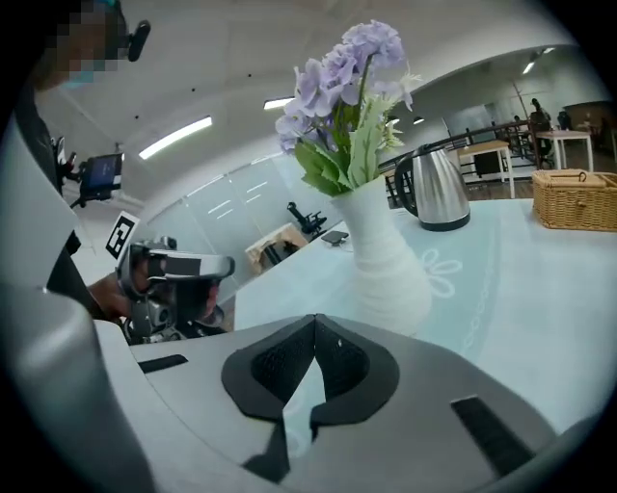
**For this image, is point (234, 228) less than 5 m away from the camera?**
Yep.

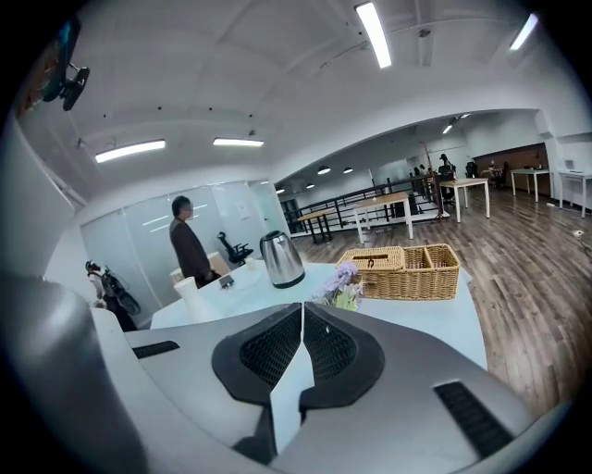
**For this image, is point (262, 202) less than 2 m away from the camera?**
Nope.

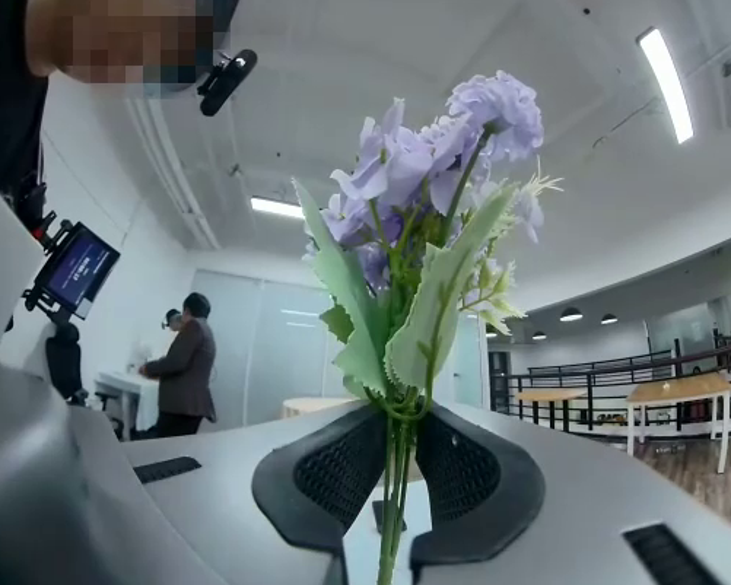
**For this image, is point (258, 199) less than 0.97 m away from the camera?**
Nope.

